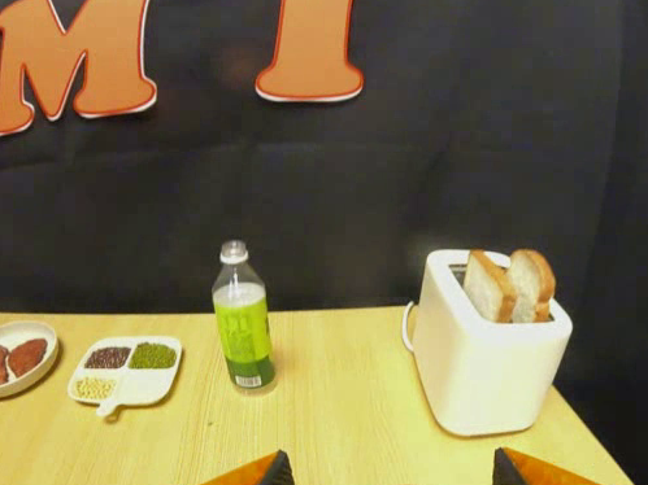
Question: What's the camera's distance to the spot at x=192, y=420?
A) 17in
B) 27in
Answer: A

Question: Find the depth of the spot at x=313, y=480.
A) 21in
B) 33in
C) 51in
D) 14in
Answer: D

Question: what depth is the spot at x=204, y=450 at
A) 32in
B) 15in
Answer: B

